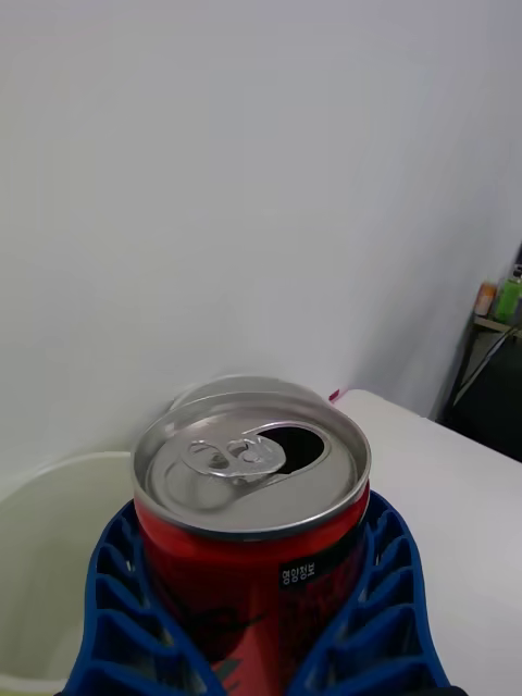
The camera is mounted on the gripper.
(1) Which is at less depth: the point at <208, 82> or the point at <78, 96>?
Solution: The point at <78, 96>.
(2) nearer the camera? the point at <382, 291> or the point at <333, 239>
Solution: The point at <333, 239>.
(3) How far back from the lens is the point at <160, 19>?
Solution: ~34.2cm.
(4) Where along the depth axis is the point at <33, 549>, counting from the camera?
Solution: ~41.5cm.
(5) Tell me how far into the scene the point at <427, 149> sits, measured from the camera.
Solution: ~81.9cm.
